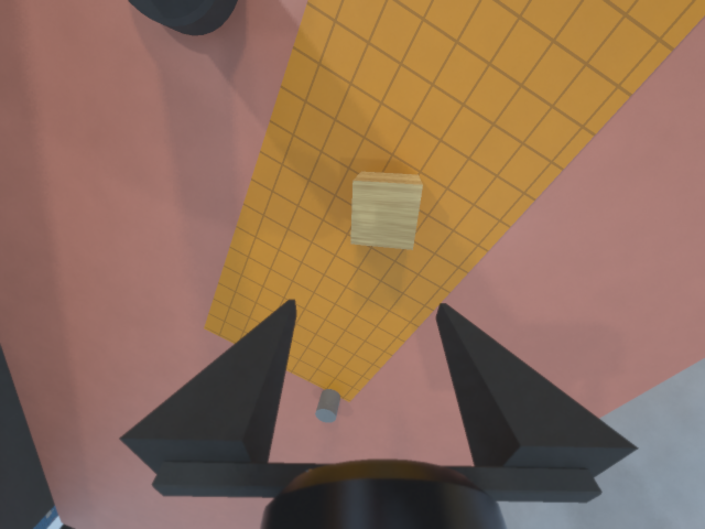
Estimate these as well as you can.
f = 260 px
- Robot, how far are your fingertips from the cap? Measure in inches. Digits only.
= 9.7
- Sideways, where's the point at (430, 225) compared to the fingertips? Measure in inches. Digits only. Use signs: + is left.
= -2.3
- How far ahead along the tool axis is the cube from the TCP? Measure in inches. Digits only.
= 2.9
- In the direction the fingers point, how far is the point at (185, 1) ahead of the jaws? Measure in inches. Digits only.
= 5.3
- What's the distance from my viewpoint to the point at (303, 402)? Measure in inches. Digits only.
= 14.5
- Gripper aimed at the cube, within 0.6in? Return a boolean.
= False
